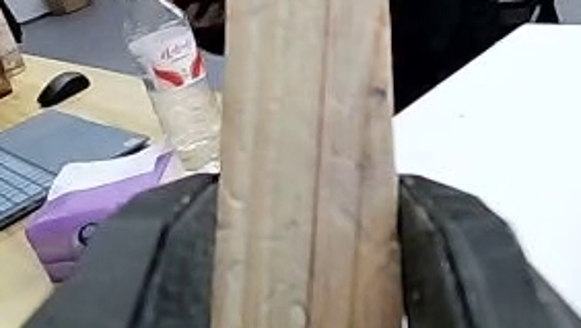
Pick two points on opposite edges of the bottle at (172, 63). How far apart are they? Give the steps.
Physical size ≈ 6.1 cm
Opposite edges: (142, 77), (201, 52)
Size in pixels = √((201 − 142)² + (77 − 52)²) = 64 px
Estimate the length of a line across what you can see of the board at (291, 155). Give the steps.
Physical size ≈ 2.5 cm
Opposite edges: (223, 155), (392, 155)
Size in pixels = 392 − 223 = 169 px
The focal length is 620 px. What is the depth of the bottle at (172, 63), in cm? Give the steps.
Depth = focal length × physical size / size in pixels = 620 × 6.1 / 64 = 59.1 cm
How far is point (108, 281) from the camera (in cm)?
6.9
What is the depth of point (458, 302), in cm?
6.6
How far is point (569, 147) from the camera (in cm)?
50.7
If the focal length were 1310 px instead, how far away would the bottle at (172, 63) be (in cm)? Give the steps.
Depth = focal length × physical size / size in pixels = 1310 × 6.1 / 64 = 124.9 cm
